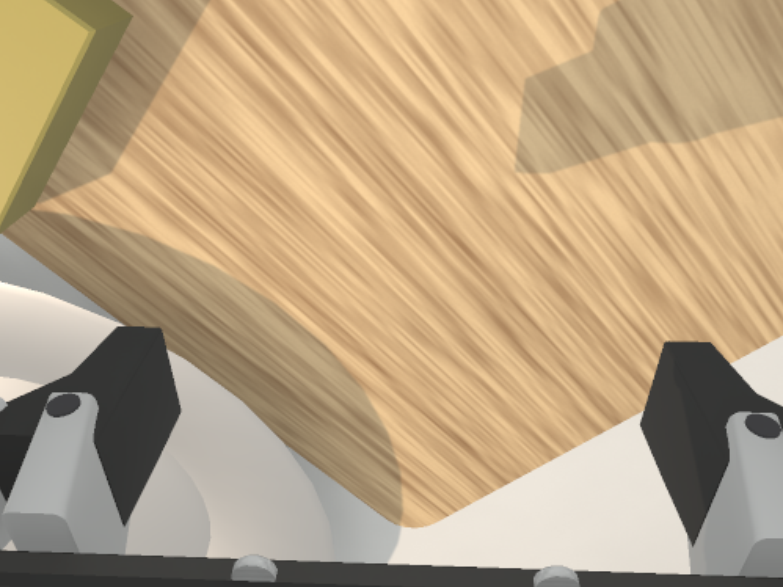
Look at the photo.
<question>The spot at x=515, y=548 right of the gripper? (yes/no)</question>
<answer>Yes</answer>
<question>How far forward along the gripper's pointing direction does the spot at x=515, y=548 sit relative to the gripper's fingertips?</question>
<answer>6.0 cm</answer>
